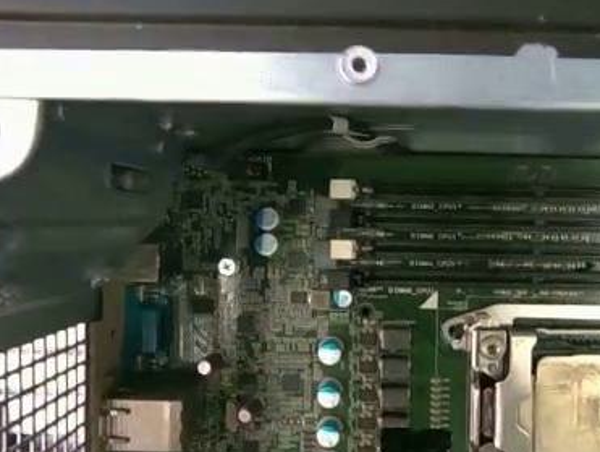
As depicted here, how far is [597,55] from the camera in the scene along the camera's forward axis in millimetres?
78

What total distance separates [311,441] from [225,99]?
0.578ft

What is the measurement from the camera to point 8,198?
108 millimetres

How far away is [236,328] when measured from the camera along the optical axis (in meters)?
0.235

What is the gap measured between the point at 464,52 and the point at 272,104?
0.026 m

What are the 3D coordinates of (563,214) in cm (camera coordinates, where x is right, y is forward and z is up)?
(9.4, 22.1, 0.4)

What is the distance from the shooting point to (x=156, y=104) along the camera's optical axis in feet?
0.289

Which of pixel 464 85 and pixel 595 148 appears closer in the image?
pixel 464 85

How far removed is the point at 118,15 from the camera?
8.4 centimetres

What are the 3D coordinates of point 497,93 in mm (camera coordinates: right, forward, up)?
(25, 80, 17)

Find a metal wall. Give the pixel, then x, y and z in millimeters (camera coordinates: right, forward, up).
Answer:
[376, 72], at (10, 81, 20)

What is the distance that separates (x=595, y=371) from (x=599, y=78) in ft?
0.544

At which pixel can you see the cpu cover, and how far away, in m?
[570,332], 0.217 m

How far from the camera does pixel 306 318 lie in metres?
0.233

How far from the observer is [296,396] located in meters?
0.234

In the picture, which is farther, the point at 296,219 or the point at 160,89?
the point at 296,219

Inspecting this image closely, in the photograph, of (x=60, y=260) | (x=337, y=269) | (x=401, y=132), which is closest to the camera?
(x=60, y=260)

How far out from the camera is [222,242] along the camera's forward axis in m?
0.236
